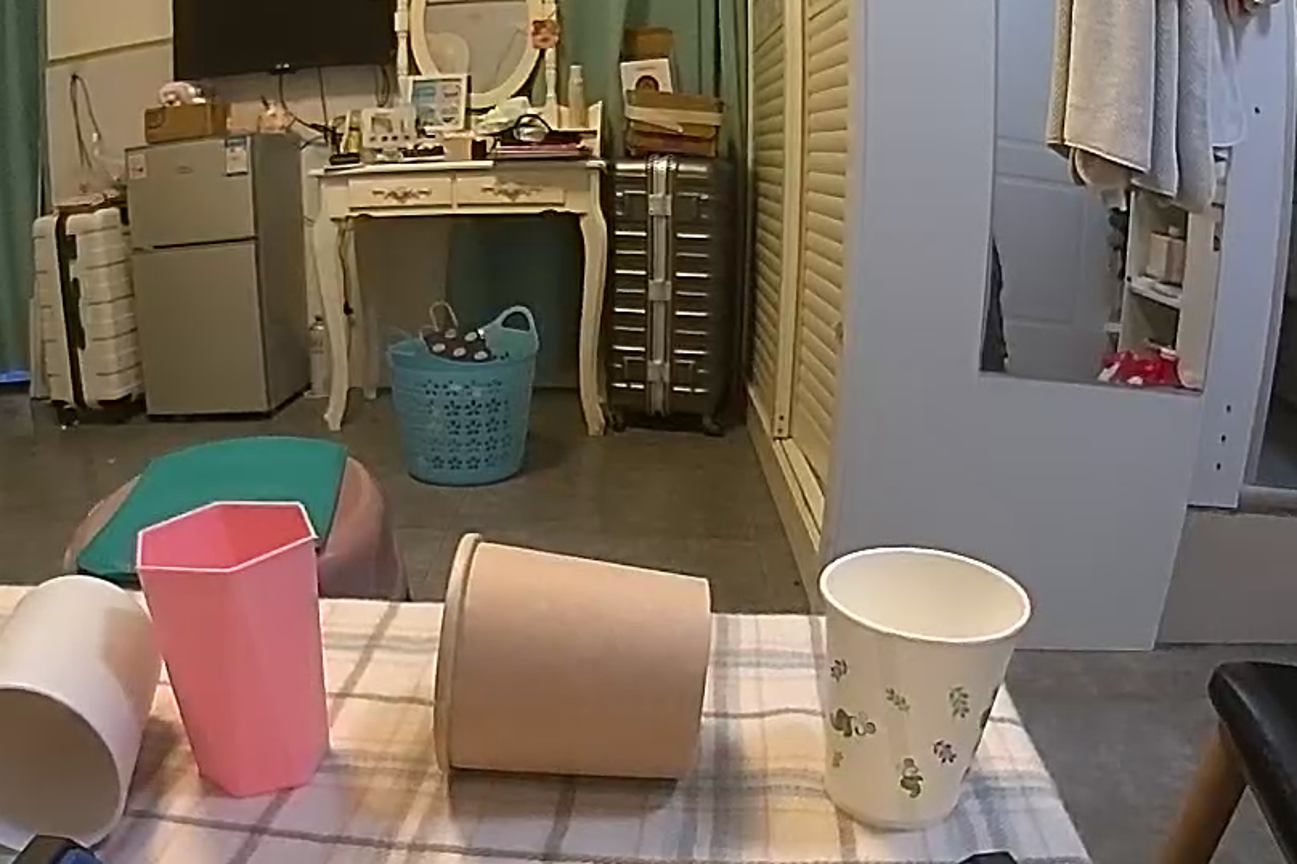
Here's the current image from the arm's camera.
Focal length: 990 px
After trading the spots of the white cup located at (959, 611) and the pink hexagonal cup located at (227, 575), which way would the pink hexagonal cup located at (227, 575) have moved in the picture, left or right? Right.
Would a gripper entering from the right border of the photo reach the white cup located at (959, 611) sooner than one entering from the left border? Yes.
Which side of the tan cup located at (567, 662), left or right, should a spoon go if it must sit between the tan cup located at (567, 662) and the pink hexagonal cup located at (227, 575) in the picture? Left.
